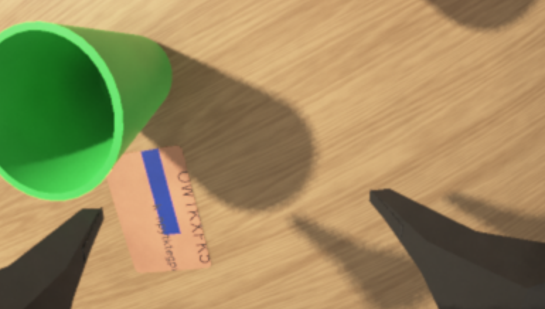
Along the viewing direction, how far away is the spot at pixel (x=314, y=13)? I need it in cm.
Roughly 23.3 centimetres.
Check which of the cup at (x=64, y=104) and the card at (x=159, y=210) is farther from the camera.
The card.
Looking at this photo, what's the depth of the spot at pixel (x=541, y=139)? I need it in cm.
Roughly 25.2 centimetres.
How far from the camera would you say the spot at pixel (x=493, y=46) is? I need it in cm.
Roughly 23.5 centimetres.
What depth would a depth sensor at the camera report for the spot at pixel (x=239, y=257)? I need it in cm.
Roughly 28.1 centimetres.
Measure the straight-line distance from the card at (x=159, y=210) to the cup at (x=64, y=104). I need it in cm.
Roughly 9.6 centimetres.
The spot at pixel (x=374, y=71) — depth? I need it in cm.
Roughly 24.2 centimetres.
